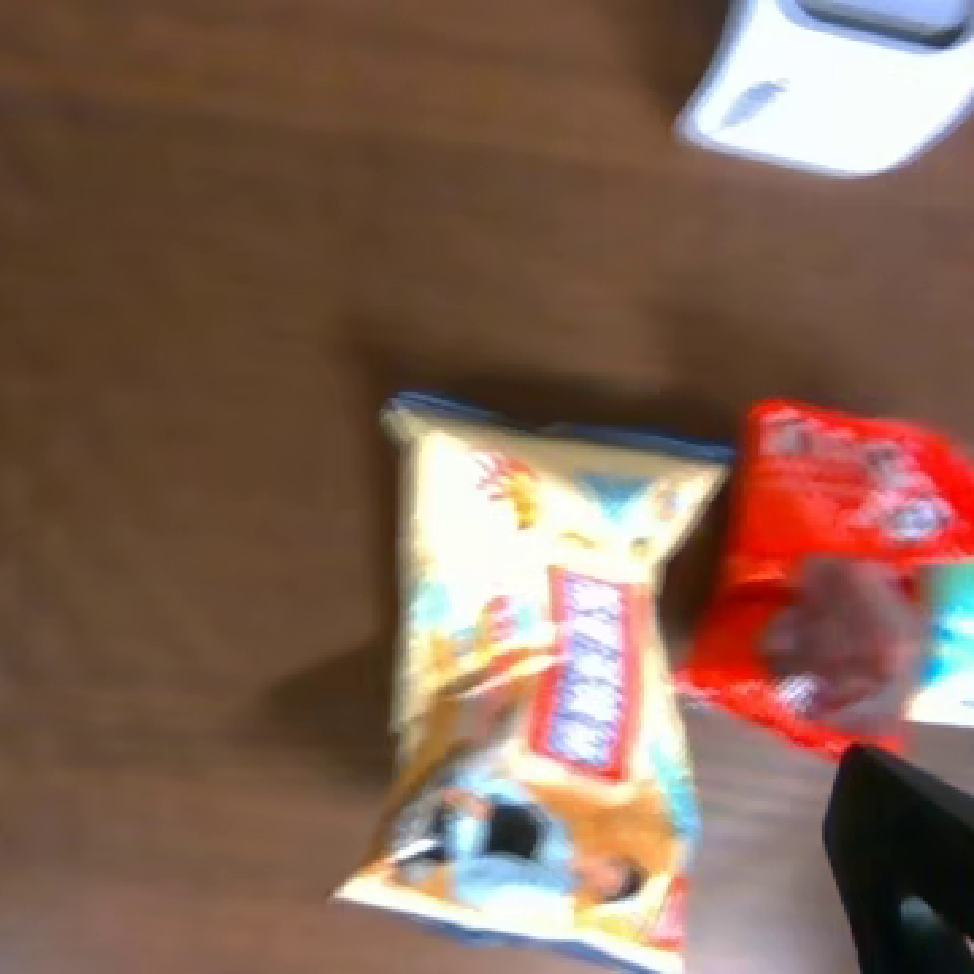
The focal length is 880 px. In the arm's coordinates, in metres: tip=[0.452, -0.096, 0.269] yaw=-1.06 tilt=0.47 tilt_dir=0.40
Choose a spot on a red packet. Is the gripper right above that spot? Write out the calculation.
Red packet: at (867, 499)
Where the gripper would land: (362, 577)
Error right in the image ≈ 0.193 m
Error up in the image ≈ 0.035 m
Image right, in the arm's axes = (cos(yaw), sin(yaw)) = (cos(-1.06), sin(-1.06)) = (0.489, -0.872)
Image up, in the arm's axes = (-sin(yaw), cos(yaw)) = (0.872, 0.489)
Move = error right · image right + error up · image up = 0.193 · (0.489, -0.872) + 0.035 · (0.872, 0.489) = (0.125, -0.151) m
Goal = tip + move = (0.452, -0.096) + (0.125, -0.151) = (0.577, -0.247) m
Length of the move = √(0.125² + (-0.151)²) = 0.196 m
Lined up (within 0.02 m)? 0.196 ≥ 0.02, so no
